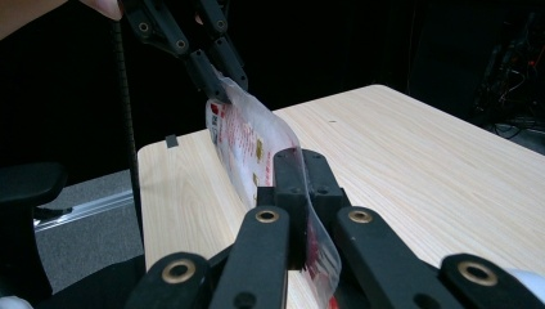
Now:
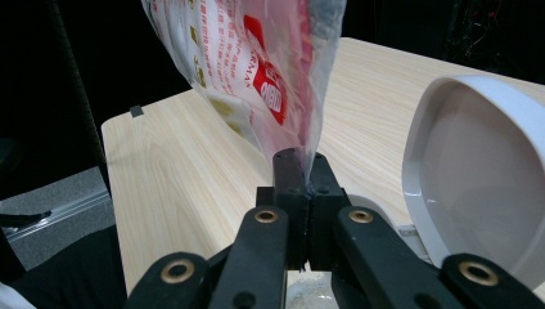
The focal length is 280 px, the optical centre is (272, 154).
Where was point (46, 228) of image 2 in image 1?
[66, 224]
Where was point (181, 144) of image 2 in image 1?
[212, 185]
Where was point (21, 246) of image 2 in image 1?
[41, 239]
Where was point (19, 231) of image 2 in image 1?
[41, 223]
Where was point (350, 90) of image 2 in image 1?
[382, 148]
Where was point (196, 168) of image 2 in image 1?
[224, 214]
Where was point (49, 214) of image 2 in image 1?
[70, 210]
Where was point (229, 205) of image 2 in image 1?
hidden
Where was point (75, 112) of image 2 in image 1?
[108, 117]
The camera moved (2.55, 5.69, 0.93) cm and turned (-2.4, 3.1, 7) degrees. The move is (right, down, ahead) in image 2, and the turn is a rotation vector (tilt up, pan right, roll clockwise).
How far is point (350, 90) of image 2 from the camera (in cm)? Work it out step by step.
Match in image 1: (382, 148)
Lens distortion: small
With the camera's turn undone = (382, 148) rotated by (2.4, -3.1, -7) degrees = (363, 124)
Shift in y = 124 − 90 = 34 px
Pixels from centre = 124 − 154 = -30 px
Depth = (focal length × move down − pixels from centre × move ahead) / shift = (280 × 5.69 − (-30) × 0.93) / 34 = (1593.2 − (-27.9)) / 34 = 1621.1 / 34 = 47.7 cm
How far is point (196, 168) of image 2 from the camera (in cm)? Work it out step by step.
Match in image 1: (224, 214)
Lens distortion: small
With the camera's turn undone = (224, 214) rotated by (2.4, -3.1, -7) degrees = (216, 209)
Shift in y = 209 − 168 = 41 px
Pixels from centre = 209 − 154 = 55 px
Depth = (focal length × move down − pixels from centre × move ahead) / shift = (280 × 5.69 − 55 × 0.93) / 41 = (1593.2 − 51.15) / 41 = 1542.05 / 41 = 37.6 cm
